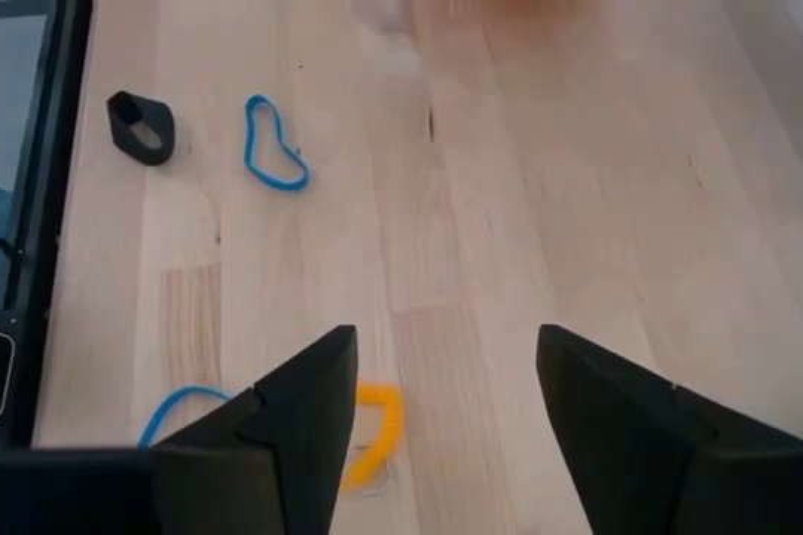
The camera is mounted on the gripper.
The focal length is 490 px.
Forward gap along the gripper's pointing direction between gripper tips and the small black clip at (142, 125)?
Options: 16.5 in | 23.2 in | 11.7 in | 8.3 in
8.3 in
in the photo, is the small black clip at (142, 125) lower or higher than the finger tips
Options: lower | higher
higher
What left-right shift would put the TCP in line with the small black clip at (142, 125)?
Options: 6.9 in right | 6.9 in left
6.9 in left
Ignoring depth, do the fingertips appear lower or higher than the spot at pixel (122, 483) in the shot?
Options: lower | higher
higher
